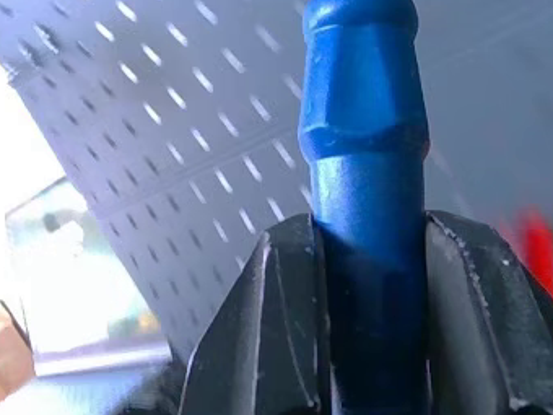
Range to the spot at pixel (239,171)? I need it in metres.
0.320 m from the camera.
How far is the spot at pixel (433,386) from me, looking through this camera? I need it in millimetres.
The camera is 90 mm from the spot at pixel (433,386).
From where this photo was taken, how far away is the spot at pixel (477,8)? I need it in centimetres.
It's roughly 20.2 cm from the lens.
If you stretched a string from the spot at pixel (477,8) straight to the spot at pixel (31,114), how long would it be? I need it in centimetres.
The distance is about 32.8 cm.
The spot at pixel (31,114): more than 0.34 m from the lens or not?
Yep.
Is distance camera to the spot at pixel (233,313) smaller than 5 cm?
Nope.
